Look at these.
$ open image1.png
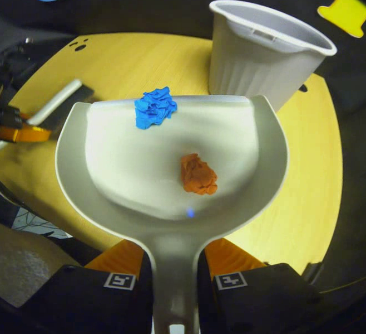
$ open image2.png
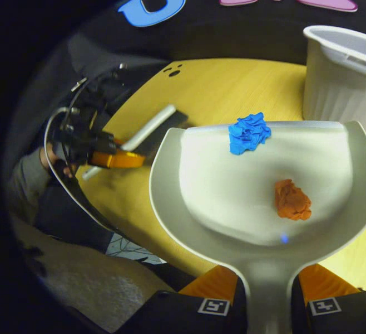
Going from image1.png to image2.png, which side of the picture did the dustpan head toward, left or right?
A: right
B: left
A
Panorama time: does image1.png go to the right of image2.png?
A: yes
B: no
A
